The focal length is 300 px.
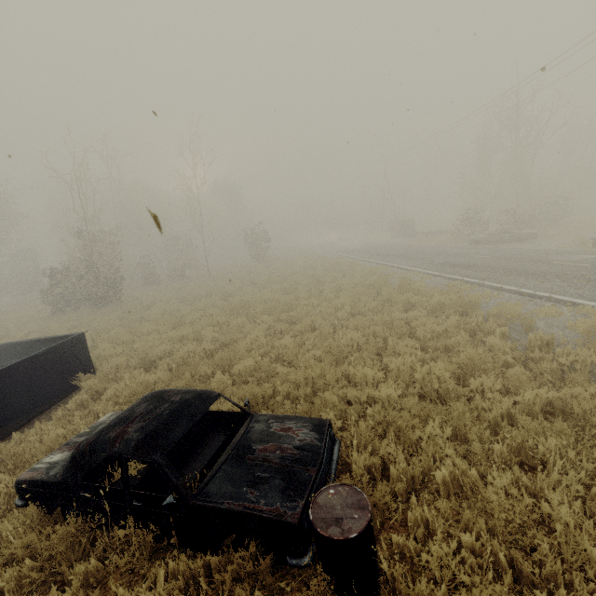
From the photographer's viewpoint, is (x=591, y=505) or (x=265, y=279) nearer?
(x=591, y=505)

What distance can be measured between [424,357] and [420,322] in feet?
5.06

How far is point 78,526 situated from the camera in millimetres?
3801

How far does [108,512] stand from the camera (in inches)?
142

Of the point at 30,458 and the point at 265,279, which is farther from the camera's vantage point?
the point at 265,279

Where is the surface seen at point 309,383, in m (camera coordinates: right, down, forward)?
(0.24, 1.77, 6.19)

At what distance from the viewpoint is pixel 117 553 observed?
3674 mm

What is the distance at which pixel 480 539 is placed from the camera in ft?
9.63

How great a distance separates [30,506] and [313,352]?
554cm

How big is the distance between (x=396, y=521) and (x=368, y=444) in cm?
112

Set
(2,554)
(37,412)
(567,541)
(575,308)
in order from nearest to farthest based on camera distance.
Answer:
1. (567,541)
2. (2,554)
3. (37,412)
4. (575,308)

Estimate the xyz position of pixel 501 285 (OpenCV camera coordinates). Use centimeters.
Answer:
(753, -47, 1103)

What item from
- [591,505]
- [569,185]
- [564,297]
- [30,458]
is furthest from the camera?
[569,185]

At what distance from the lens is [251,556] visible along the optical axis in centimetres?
280

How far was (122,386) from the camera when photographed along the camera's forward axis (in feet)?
23.8

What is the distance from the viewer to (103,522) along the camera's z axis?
3.62 metres

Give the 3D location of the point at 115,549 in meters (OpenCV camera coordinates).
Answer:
(-2.24, 3.11, 3.67)

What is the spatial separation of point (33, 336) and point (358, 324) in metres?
15.9

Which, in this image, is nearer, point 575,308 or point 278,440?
point 278,440

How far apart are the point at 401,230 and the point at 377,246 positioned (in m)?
7.15

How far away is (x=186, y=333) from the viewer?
1165 centimetres
